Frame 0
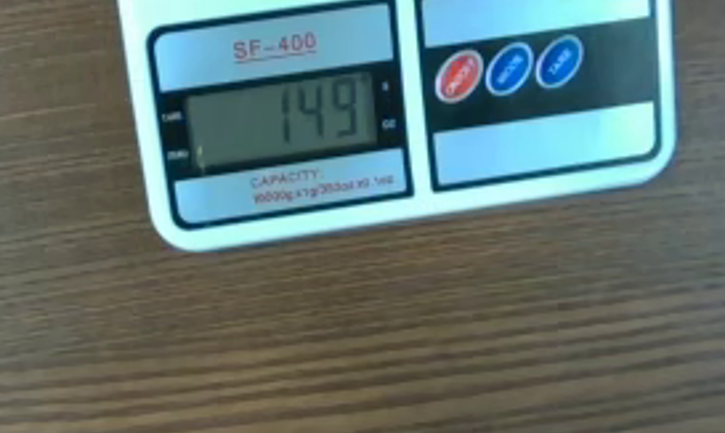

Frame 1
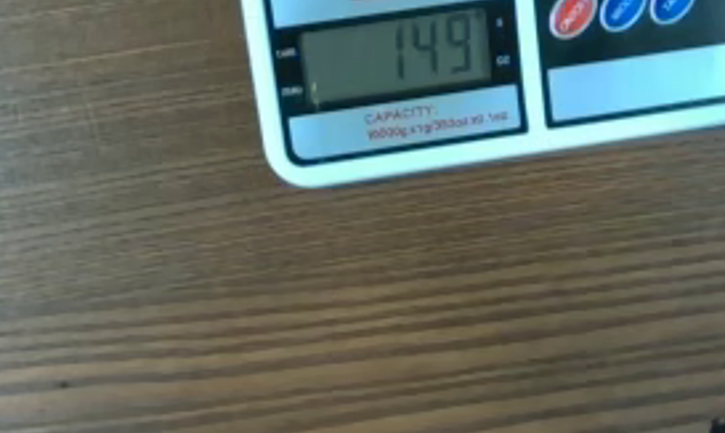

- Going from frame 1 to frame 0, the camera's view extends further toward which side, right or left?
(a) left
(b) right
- (b) right
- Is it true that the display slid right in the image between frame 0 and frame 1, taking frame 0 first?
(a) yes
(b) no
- (a) yes
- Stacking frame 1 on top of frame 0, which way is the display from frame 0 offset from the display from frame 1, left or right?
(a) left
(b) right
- (a) left
